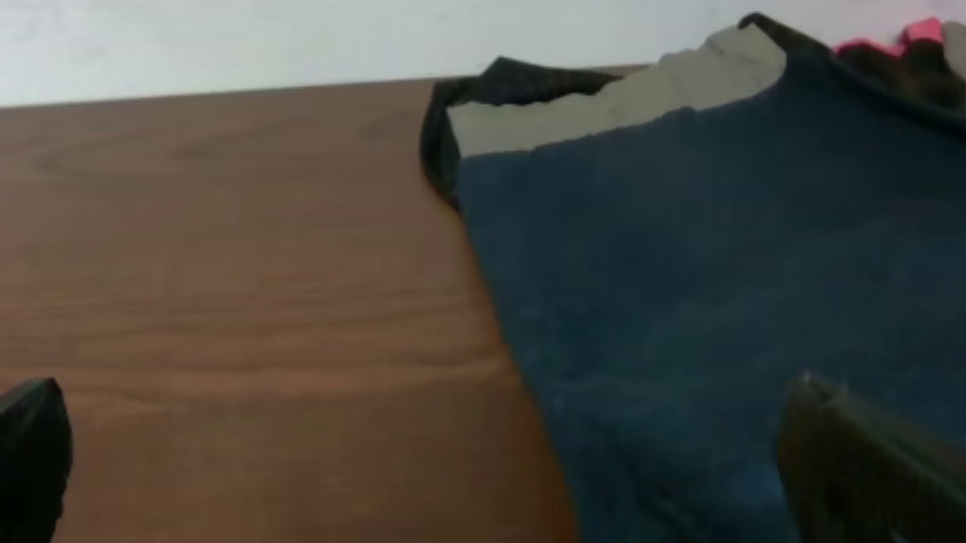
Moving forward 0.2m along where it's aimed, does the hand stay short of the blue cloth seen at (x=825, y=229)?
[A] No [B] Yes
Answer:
[B]
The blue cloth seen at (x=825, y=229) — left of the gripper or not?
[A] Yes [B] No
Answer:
[B]
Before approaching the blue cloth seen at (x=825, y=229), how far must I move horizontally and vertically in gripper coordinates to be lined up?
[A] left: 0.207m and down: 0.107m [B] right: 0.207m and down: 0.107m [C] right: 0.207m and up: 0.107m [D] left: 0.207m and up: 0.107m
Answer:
[B]
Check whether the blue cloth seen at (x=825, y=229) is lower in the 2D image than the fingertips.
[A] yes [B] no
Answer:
[B]
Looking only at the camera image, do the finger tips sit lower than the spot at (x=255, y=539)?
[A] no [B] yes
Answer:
[A]
